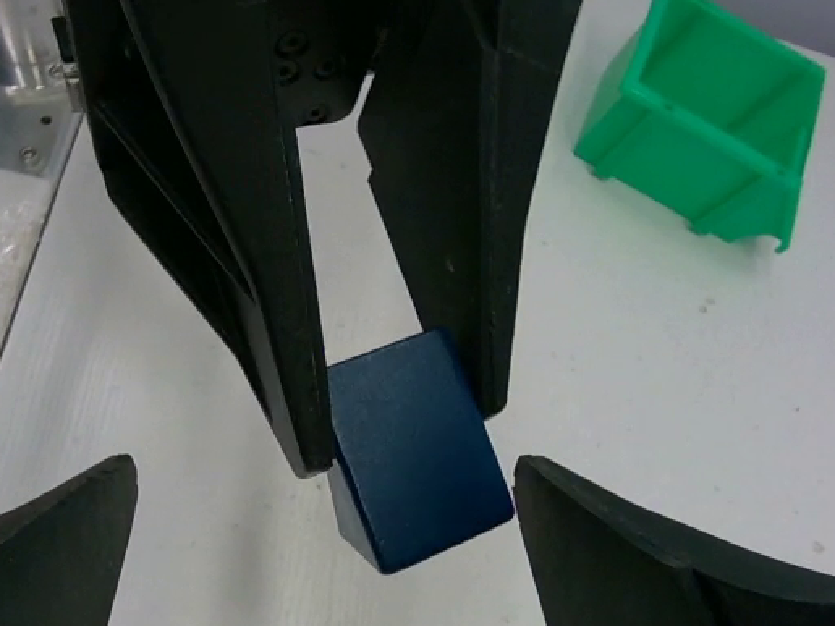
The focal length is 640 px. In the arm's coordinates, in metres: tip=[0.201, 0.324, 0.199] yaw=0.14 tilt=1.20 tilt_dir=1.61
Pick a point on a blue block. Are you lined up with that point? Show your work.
Blue block: pixel (416, 482)
Going straight down, the gripper lands at: (332, 455)
Offset right in the picture: about 0.012 m
Offset up in the picture: about -0.011 m
Picture right, in the arm's axes = (cos(yaw), sin(yaw)) = (cos(0.14), sin(0.14)) = (0.990, 0.140)
Picture up, in the arm's axes = (-sin(yaw), cos(yaw)) = (-0.140, 0.990)
Move = offset right * picture right + offset up * picture up = 0.012 * (0.990, 0.140) + (-0.011) * (-0.140, 0.990) = (0.013, -0.009) m
Target = tip + move = (0.201, 0.324) + (0.013, -0.009) = (0.214, 0.315) m
Length of the move = sqrt(0.013^2 + (-0.009)^2) = 0.016 m
Lined up (within 0.02 m)? 0.016 < 0.02, so yes
